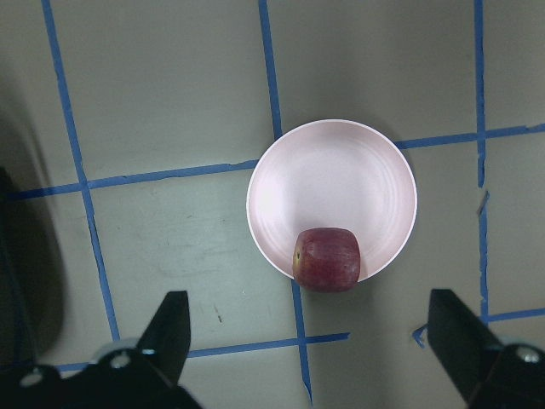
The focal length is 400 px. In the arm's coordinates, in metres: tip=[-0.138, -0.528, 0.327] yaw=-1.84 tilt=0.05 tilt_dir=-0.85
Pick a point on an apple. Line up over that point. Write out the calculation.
Apple: at (326, 253)
Going straight down, the gripper lands at: (287, 191)
Offset right in the picture ≈ 0.038 m
Offset up in the picture ≈ -0.056 m
Picture right, in the arm's axes = (cos(yaw), sin(yaw)) = (cos(-1.84), sin(-1.84)) = (-0.266, -0.964)
Picture up, in the arm's axes = (-sin(yaw), cos(yaw)) = (0.964, -0.266)
Move = offset right · picture right + offset up · picture up = 0.038 · (-0.266, -0.964) + (-0.056) · (0.964, -0.266) = (-0.064, -0.022) m
Goal = tip + move = (-0.138, -0.528) + (-0.064, -0.022) = (-0.202, -0.550) m
Length of the move = √((-0.064)² + (-0.022)²) = 0.068 m
Lined up before moving (within 0.02 m)? 0.068 ≥ 0.02, so no
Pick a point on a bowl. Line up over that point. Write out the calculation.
Bowl: at (334, 172)
Going straight down, the gripper lands at: (287, 191)
Offset right in the picture ≈ 0.055 m
Offset up in the picture ≈ 0.022 m
Picture right, in the arm's axes = (cos(yaw), sin(yaw)) = (cos(-1.84), sin(-1.84)) = (-0.266, -0.964)
Picture up, in the arm's axes = (-sin(yaw), cos(yaw)) = (0.964, -0.266)
Move = offset right · picture right + offset up · picture up = 0.055 · (-0.266, -0.964) + 0.022 · (0.964, -0.266) = (0.007, -0.059) m
Goal = tip + move = (-0.138, -0.528) + (0.007, -0.059) = (-0.131, -0.587) m
Length of the move = √(0.007² + (-0.059)²) = 0.059 m
Lined up before moving (within 0.02 m)? 0.059 ≥ 0.02, so no
